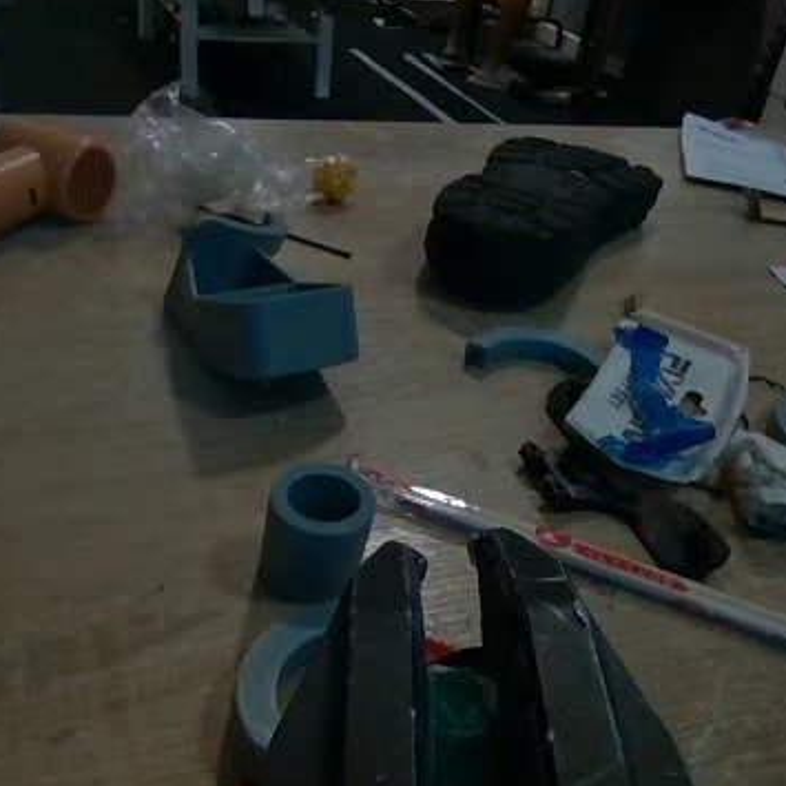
Could you tell me the width of the small blue-grey cylinder at (x=319, y=503)?
A: 0.2 inches
B: 1.0 inches
C: 2.0 inches
D: 0.5 inches
B
Along whichever side is longest, how long is the small blue-grey cylinder at (x=319, y=503)?
A: 2.7 inches
B: 0.4 inches
C: 1.4 inches
D: 0.8 inches
C
How far from the camera would you say the small blue-grey cylinder at (x=319, y=503) is?
A: 37.5 inches
B: 9.6 inches
C: 19.0 inches
B
